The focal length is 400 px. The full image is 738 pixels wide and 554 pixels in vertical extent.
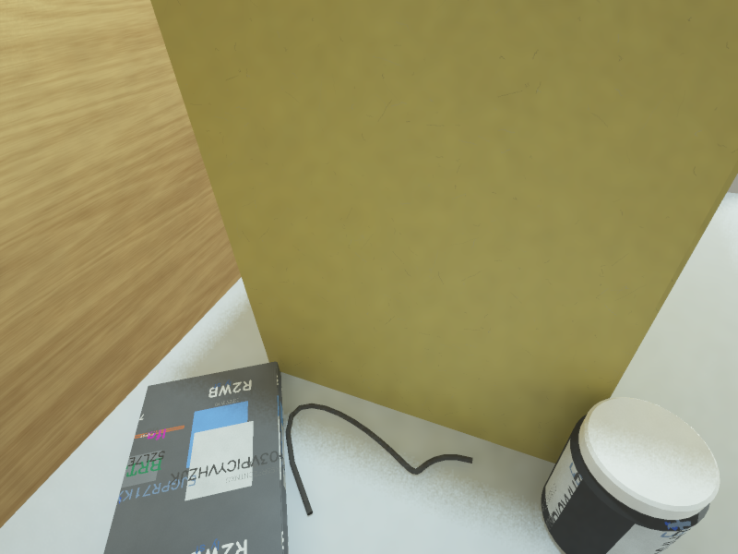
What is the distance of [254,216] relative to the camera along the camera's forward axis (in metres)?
0.304

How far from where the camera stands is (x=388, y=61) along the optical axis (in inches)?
7.83

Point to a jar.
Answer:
(628,481)

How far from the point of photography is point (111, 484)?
0.353 meters

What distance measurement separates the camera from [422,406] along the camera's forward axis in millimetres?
372

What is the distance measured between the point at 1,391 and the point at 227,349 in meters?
0.413

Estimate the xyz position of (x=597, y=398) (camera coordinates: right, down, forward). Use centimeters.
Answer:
(16.0, 8.5, 28.2)

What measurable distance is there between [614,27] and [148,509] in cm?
41.8

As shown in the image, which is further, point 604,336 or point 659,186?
point 604,336

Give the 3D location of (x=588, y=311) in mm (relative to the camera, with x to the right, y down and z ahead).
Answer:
(132, 21, 242)

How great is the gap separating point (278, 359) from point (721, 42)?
0.396 meters

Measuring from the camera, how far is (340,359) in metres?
0.377

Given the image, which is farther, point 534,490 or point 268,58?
point 534,490

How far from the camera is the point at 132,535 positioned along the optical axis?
0.301 metres

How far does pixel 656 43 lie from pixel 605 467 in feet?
0.706

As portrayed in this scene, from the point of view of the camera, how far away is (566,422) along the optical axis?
0.309m

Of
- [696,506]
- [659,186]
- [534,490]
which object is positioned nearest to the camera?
[659,186]

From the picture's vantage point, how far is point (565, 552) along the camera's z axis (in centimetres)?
29.1
